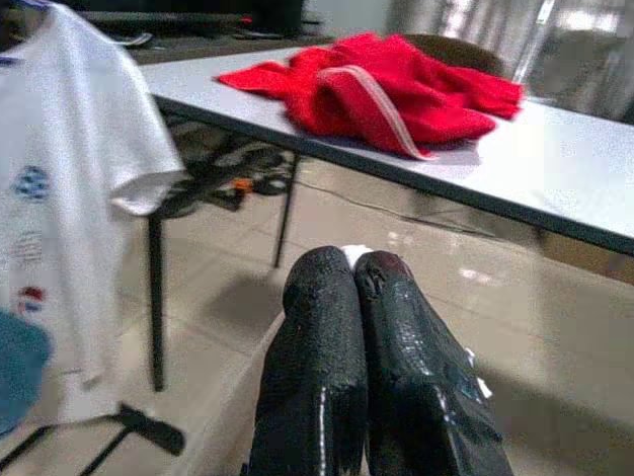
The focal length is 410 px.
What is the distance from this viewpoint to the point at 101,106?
0.491m

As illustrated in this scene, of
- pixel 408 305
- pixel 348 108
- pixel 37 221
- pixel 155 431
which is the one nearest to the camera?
pixel 408 305

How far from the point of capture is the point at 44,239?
1.836ft

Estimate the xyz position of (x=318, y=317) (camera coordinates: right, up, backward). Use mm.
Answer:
(0, -13, -68)

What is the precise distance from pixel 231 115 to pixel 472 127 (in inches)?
11.67

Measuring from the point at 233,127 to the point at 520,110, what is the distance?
568mm

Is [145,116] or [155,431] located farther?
[155,431]

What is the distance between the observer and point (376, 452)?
0.065 metres

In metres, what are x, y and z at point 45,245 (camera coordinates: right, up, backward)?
(-0.364, -0.010, -0.565)

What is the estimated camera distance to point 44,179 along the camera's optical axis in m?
0.515

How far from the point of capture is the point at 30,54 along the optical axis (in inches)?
17.96

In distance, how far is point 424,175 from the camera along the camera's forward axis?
44.7cm

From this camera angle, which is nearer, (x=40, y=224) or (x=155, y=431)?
(x=40, y=224)

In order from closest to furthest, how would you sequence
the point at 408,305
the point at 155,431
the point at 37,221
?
the point at 408,305
the point at 37,221
the point at 155,431

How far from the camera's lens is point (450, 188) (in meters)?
0.441

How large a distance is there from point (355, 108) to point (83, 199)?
1.199ft

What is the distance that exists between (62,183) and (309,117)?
318 mm

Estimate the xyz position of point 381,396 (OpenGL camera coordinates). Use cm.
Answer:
(1.0, -2.3, -6.2)

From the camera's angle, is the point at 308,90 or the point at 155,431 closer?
the point at 308,90

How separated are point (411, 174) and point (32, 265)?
0.521 meters

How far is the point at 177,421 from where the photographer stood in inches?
35.35

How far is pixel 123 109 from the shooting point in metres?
0.496
